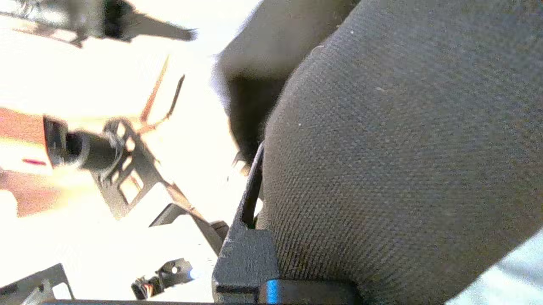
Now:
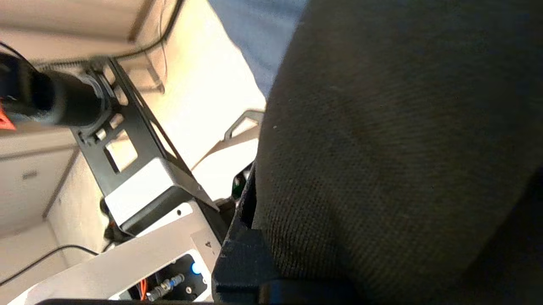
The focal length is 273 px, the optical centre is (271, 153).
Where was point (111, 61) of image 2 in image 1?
[123, 121]
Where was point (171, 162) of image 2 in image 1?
[168, 186]
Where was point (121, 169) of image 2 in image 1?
[130, 202]
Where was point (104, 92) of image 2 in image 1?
[117, 143]
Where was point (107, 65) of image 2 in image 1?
[120, 124]
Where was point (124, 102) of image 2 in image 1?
[132, 149]
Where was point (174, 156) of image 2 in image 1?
[171, 184]
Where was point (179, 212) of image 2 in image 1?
[174, 225]
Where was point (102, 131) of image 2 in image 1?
[116, 173]
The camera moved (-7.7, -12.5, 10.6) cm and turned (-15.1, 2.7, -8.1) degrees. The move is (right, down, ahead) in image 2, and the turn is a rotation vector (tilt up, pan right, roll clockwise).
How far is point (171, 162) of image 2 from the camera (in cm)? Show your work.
Match in image 1: (168, 186)
Lens distortion: small
With the camera's turn undone = (168, 186) rotated by (15.1, -2.7, 8.1) degrees = (153, 97)
Disparity in y = 97 - 162 = -65 px
Pixels from centre = 97 - 153 = -56 px
Depth = (focal length * move down - pixels from centre * move ahead) / disparity = (273 * (-12.5) - (-56) * 10.6) / (-65) = (-3412.5 - (-593.6)) / (-65) = -2818.9 / (-65) = 43.4 cm
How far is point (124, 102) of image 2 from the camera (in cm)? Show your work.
Match in image 1: (132, 149)
Lens distortion: small
With the camera's turn undone = (132, 149) rotated by (15.1, -2.7, 8.1) degrees = (115, 52)
Disparity in y = 52 - 102 = -50 px
Pixels from centre = 52 - 153 = -101 px
Depth = (focal length * move down - pixels from centre * move ahead) / disparity = (273 * (-12.5) - (-101) * 10.6) / (-50) = (-3412.5 - (-1070.6)) / (-50) = -2341.9 / (-50) = 46.8 cm
